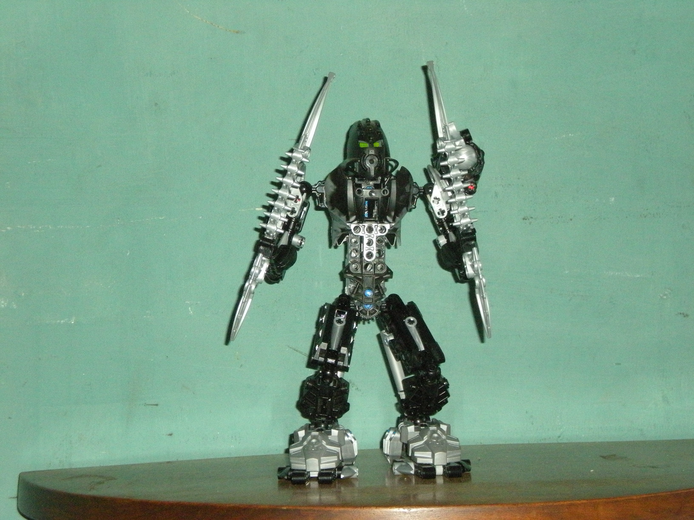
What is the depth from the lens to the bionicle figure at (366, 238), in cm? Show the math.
Opposite edges: (332, 73), (343, 479)
Physical size across the line of sight ≈ 25.5 cm
Size in the image = sqrt((343 - 332)^2 + (479 - 73)^2) = 406 px
Focal length ≈ 2280 px
Depth = focal length * physical size / size in the image = 2280 * 25.5 / 406 = 143.2 cm
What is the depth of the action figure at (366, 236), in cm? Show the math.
Opposite edges: (331, 73), (342, 479)
Physical size across the line of sight ≈ 25.5 cm
Size in the image = sqrt((342 - 331)^2 + (479 - 73)^2) = 406 px
Depth = focal length * physical size / size in the image = 2280 * 25.5 / 406 = 143.2 cm
